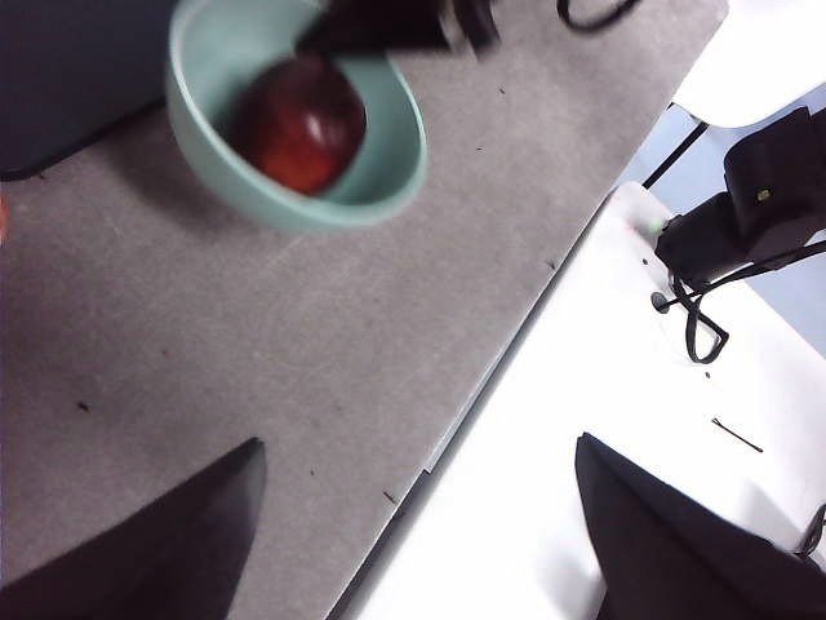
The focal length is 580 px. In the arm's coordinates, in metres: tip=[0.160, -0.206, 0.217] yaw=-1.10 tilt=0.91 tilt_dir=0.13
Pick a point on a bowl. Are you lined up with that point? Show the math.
Bowl: pixel (387, 194)
Going straight down, the gripper lands at: (261, 548)
Offset right in the picture ≈ 0.030 m
Offset up in the picture ≈ 0.163 m
Picture right, in the arm's axes = (cos(yaw), sin(yaw)) = (cos(-1.10), sin(-1.10)) = (0.454, -0.891)
Picture up, in the arm's axes = (-sin(yaw), cos(yaw)) = (0.891, 0.454)
Move = offset right × picture right + offset up × picture up = 0.030 × (0.454, -0.891) + 0.163 × (0.891, 0.454) = (0.159, 0.047) m
Target = tip + move = (0.160, -0.206) + (0.159, 0.047) = (0.319, -0.159) m
Distance to move = √(0.159² + 0.047²) = 0.166 m
Lined up (within 0.02 m)? 0.166 ≥ 0.02, so no
